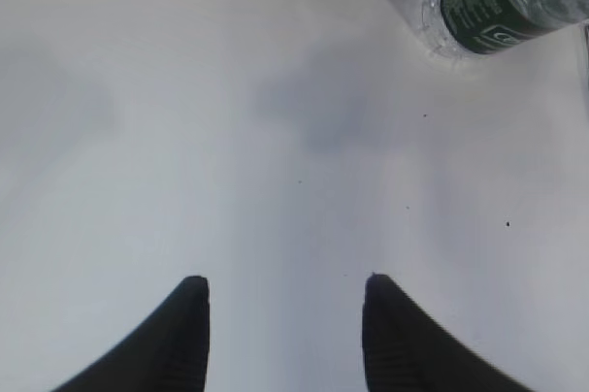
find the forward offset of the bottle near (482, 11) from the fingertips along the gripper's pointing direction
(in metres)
0.166 metres
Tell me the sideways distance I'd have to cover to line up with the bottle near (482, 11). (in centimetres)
Right 10.3 centimetres
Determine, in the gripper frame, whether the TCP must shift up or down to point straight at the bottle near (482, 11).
Up
